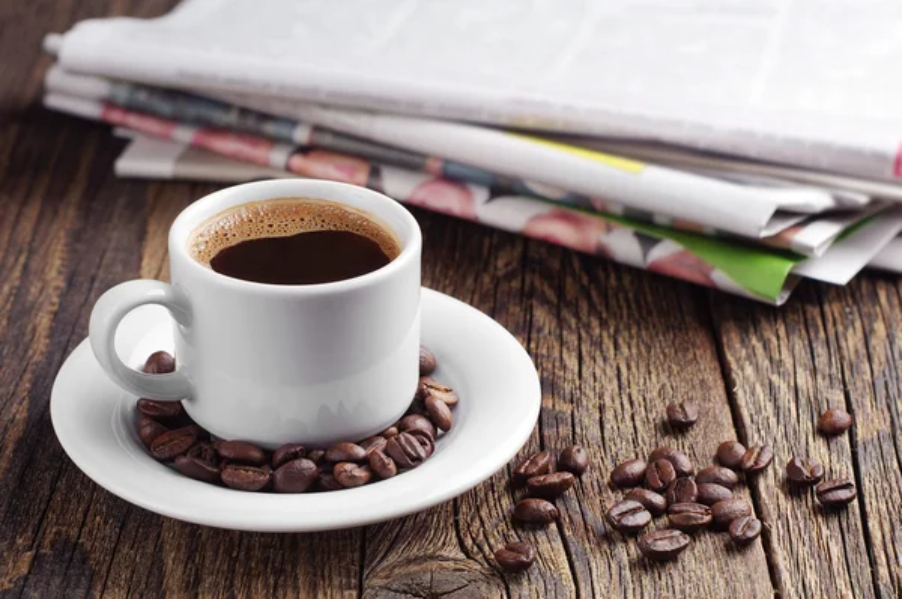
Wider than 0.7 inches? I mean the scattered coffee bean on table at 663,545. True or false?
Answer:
False.
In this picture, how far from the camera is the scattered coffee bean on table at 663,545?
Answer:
I'd say 18.1 inches.
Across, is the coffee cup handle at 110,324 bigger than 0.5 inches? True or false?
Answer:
True.
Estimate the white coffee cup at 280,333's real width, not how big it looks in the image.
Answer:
Maybe 2.6 inches.
